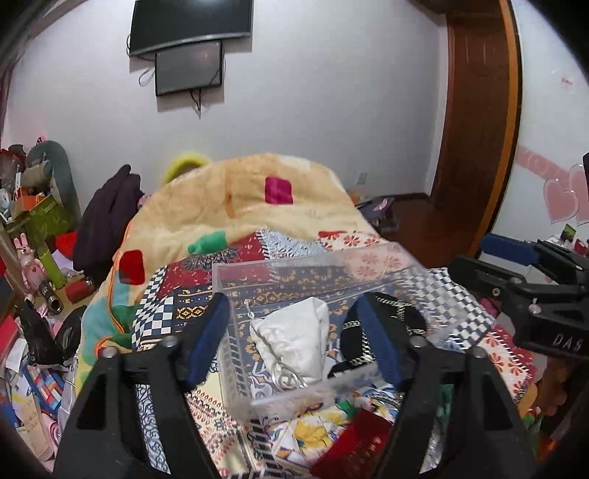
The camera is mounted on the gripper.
Estimate the camera's range to the spot at (344, 231). Measure in centimetres.
Answer:
Depth: 58 cm.
What's the distance from my viewpoint to the spot at (407, 84)? Measure in centimetres.
Answer:
Maybe 138 cm.
How much is the distance from the spot at (457, 158) to the spot at (299, 167)? Measure in centimetres.
Answer:
174 cm or so.
please estimate depth for the spot at (441, 103)
Measure in centimetres.
Answer:
152 cm from the camera.
How much distance separates the camera from the spot at (374, 179)? Measure in centimetres.
Answer:
180 cm.
